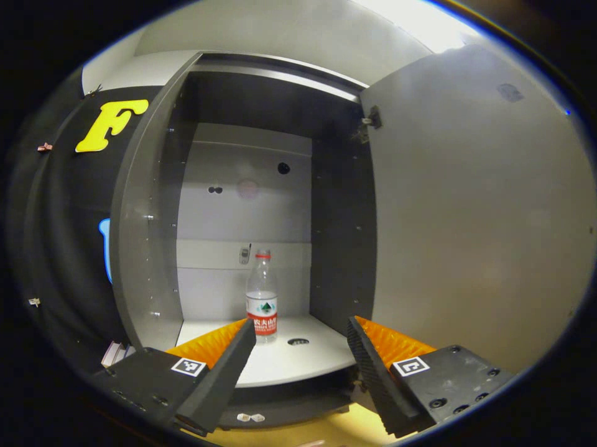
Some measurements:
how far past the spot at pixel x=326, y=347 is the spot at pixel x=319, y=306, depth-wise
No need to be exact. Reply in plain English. Depth difference is 0.13 m.
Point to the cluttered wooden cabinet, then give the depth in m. There isn't a cluttered wooden cabinet in this view.
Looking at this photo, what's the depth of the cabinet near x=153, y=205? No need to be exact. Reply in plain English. Roughly 0.25 m from the viewpoint.
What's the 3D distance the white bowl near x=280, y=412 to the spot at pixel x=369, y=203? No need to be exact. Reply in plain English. I can't answer that: there isn't a white bowl in the photo.
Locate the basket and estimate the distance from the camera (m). The camera can't see the basket from here.
